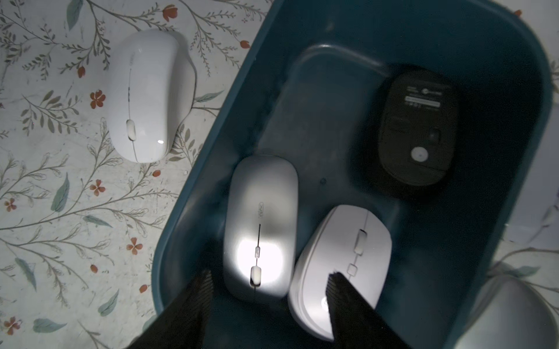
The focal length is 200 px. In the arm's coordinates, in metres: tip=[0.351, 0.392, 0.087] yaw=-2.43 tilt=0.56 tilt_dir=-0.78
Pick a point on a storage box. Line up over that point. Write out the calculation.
Storage box: pixel (498, 45)
Going straight down, the gripper lands at: (276, 252)
Gap right in the image ≈ 0.133 m
Gap up in the image ≈ 0.124 m
Image right, in the arm's axes = (cos(yaw), sin(yaw)) = (cos(-2.43), sin(-2.43)) = (-0.757, -0.653)
Image up, in the arm's axes = (-sin(yaw), cos(yaw)) = (0.653, -0.757)
Move = gap right × image right + gap up × image up = 0.133 × (-0.757, -0.653) + 0.124 × (0.653, -0.757) = (-0.020, -0.181) m
Goal = tip + move = (0.351, 0.392) + (-0.020, -0.181) = (0.331, 0.211) m
Distance to move = √((-0.020)² + (-0.181)²) = 0.182 m
Lined up before the move (within 0.02 m)? 0.182 ≥ 0.02, so no
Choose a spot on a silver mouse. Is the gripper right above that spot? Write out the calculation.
Silver mouse: pixel (260, 223)
Going straight down, the gripper lands at: (276, 252)
Gap right in the image ≈ -0.012 m
Gap up in the image ≈ 0.020 m
Image right, in the arm's axes = (cos(yaw), sin(yaw)) = (cos(-2.43), sin(-2.43)) = (-0.757, -0.653)
Image up, in the arm's axes = (-sin(yaw), cos(yaw)) = (0.653, -0.757)
Move = gap right × image right + gap up × image up = -0.012 × (-0.757, -0.653) + 0.020 × (0.653, -0.757) = (0.022, -0.007) m
Goal = tip + move = (0.351, 0.392) + (0.022, -0.007) = (0.373, 0.385) m
Distance to move = √(0.022² + (-0.007)²) = 0.023 m
Lined up (within 0.02 m)? 0.023 ≥ 0.02, so no
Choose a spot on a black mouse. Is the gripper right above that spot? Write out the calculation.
Black mouse: pixel (419, 127)
Going straight down, the gripper lands at: (276, 252)
Gap right in the image ≈ 0.101 m
Gap up in the image ≈ 0.085 m
Image right, in the arm's axes = (cos(yaw), sin(yaw)) = (cos(-2.43), sin(-2.43)) = (-0.757, -0.653)
Image up, in the arm's axes = (-sin(yaw), cos(yaw)) = (0.653, -0.757)
Move = gap right × image right + gap up × image up = 0.101 × (-0.757, -0.653) + 0.085 × (0.653, -0.757) = (-0.021, -0.130) m
Goal = tip + move = (0.351, 0.392) + (-0.021, -0.130) = (0.330, 0.262) m
Distance to move = √((-0.021)² + (-0.130)²) = 0.132 m
Lined up (within 0.02 m)? 0.132 ≥ 0.02, so no
